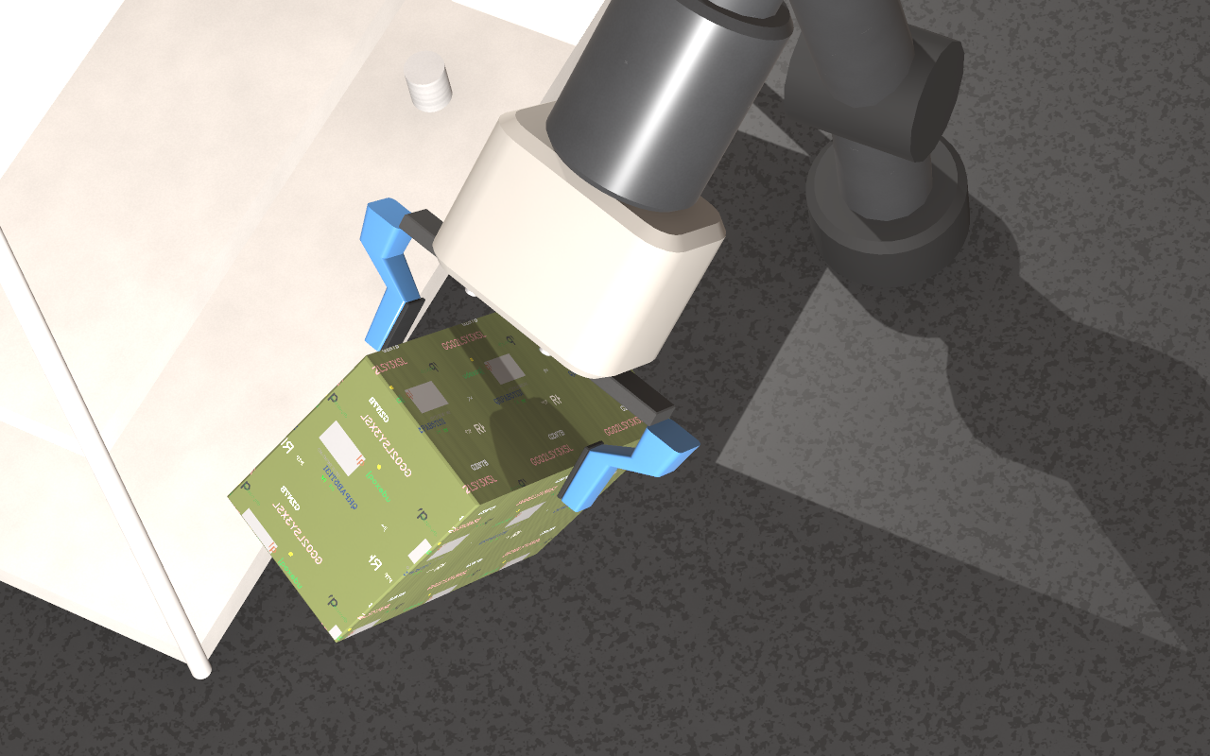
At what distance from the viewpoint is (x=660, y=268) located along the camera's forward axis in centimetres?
125.2

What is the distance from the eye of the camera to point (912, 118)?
1.569 metres

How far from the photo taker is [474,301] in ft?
5.586

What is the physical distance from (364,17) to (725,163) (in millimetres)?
237

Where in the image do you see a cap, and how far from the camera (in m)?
[427,81], 1.723 m

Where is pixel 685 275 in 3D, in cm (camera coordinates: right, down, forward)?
(2.7, -3.4, 127.0)

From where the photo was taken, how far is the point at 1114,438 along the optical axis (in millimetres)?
1626

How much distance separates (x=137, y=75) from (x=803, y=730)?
1.258 ft

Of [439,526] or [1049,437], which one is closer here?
[439,526]

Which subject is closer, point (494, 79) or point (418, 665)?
point (418, 665)

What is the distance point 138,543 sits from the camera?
151.9cm

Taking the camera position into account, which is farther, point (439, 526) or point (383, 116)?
point (383, 116)

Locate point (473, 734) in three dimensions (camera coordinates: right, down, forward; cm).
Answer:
(-5.5, 14.9, 159.2)

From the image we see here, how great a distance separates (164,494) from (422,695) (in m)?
0.149

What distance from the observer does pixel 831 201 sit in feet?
5.459

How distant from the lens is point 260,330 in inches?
66.62

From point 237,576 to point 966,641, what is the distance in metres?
0.311

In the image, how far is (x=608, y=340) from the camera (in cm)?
126.4
